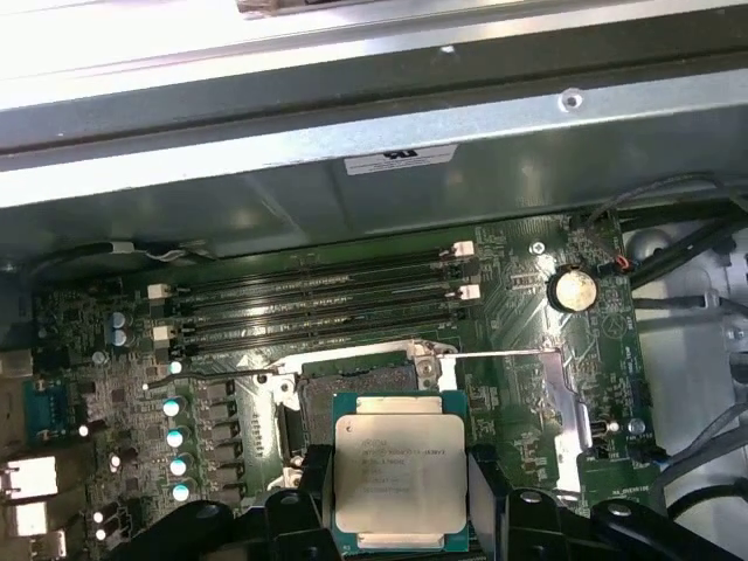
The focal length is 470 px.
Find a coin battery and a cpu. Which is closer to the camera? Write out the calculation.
Coin battery: pixel (569, 286), depth ~ 22.7 cm
Cpu: pixel (400, 469), depth ~ 15.1 cm
Depths: 15.1 < 22.7
Answer: cpu
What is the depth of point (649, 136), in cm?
12.9
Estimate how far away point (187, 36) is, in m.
0.26
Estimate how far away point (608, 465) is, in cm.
22.8
